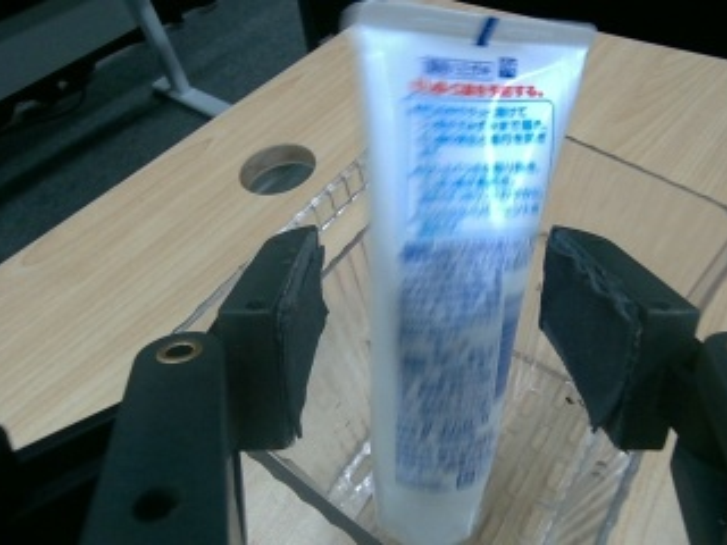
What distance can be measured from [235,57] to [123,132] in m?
0.507

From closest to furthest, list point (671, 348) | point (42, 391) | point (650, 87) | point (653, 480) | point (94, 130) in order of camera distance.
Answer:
point (671, 348)
point (653, 480)
point (42, 391)
point (650, 87)
point (94, 130)

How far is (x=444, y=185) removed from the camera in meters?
0.090

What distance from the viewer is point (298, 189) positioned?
305 millimetres

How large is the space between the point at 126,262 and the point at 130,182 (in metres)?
0.073

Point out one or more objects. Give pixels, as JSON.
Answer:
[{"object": "clear plastic container", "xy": [700, 214]}]

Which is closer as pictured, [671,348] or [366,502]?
[671,348]

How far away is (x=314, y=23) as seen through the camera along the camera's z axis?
5.015 feet

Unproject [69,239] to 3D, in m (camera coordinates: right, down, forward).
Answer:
(-0.175, -0.020, 0.306)

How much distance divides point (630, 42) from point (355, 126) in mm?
218

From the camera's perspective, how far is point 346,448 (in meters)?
0.187

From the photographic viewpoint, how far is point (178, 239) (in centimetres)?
29.2

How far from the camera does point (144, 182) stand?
0.331 m

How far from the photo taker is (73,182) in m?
1.474

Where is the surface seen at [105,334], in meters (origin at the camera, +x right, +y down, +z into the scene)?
(-0.129, 0.031, 0.256)

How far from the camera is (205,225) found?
0.296 meters

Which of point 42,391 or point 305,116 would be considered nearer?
point 42,391

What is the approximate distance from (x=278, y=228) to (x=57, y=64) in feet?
4.787
